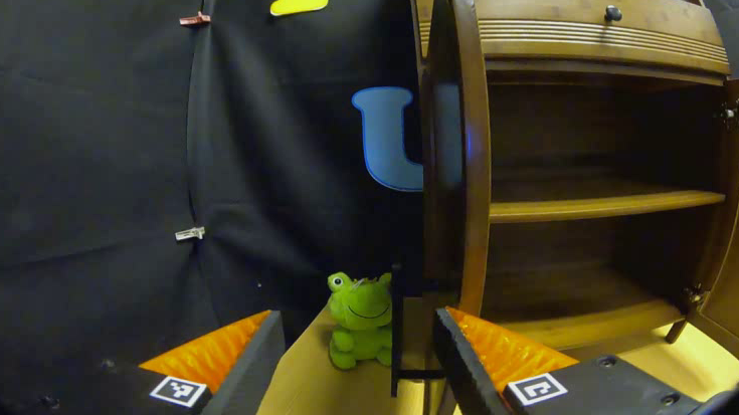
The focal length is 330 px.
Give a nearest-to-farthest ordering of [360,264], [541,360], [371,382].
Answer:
[541,360], [371,382], [360,264]

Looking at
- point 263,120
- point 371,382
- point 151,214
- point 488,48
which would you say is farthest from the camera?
point 263,120

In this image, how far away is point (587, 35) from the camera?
0.982 feet

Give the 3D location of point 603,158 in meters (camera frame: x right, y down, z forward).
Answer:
(0.593, -0.114, 0.646)

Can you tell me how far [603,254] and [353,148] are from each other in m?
0.80

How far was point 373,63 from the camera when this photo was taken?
2.563 ft

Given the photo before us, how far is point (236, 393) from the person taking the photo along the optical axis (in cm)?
7.9

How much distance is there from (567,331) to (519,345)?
58.9cm

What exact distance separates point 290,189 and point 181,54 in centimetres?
56.6

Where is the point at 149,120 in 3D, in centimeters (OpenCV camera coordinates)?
(-55.8, -23.0, 64.5)

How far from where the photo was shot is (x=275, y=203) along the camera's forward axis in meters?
0.93

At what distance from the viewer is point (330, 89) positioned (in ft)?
2.68

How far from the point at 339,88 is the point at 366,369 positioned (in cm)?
78.3

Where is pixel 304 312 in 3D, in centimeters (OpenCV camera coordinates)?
(-21.9, 41.6, 104.4)

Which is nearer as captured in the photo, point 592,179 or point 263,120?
point 592,179

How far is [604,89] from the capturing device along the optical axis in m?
0.59

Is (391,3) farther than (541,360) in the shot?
Yes

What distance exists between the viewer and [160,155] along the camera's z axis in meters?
0.70

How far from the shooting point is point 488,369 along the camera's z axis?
89 millimetres

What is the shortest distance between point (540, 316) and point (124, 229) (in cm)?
95.7

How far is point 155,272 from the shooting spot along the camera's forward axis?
696 mm

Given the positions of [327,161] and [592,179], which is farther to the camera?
[327,161]

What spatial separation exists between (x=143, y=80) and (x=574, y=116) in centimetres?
107.6
